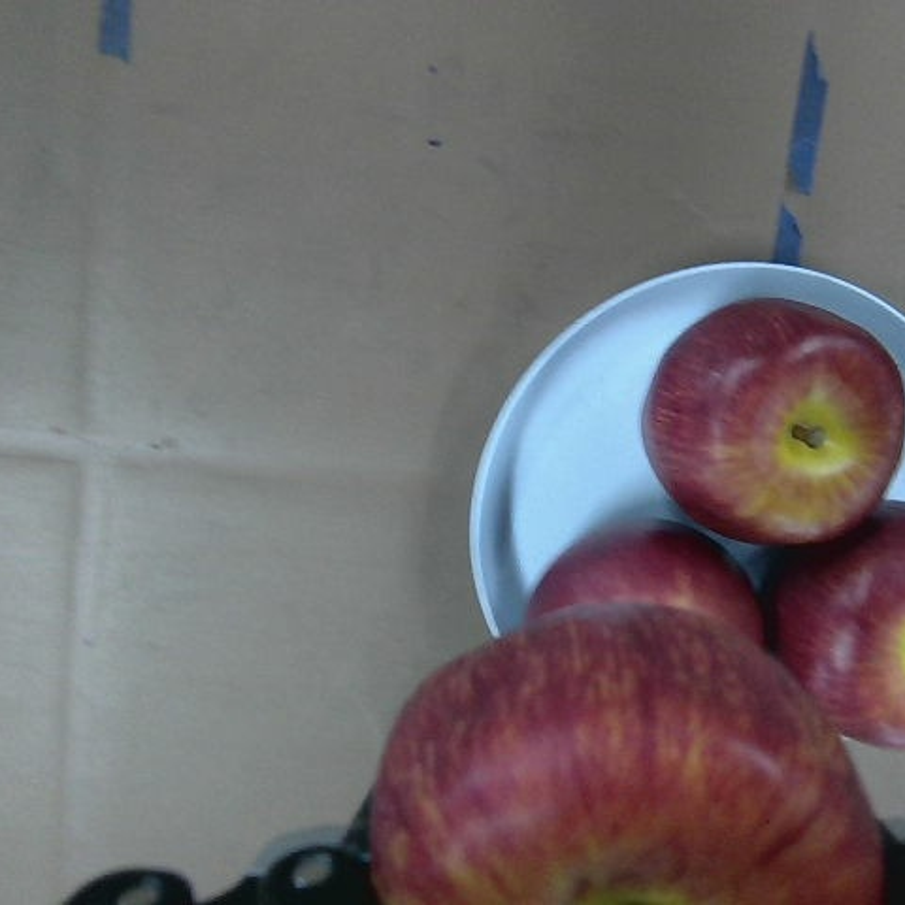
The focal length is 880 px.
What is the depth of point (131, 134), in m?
0.291
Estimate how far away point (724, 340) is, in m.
0.254
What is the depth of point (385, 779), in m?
0.127
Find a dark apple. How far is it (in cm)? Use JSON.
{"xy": [773, 419], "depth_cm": 24.6}
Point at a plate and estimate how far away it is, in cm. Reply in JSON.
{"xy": [562, 466], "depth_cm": 30.9}
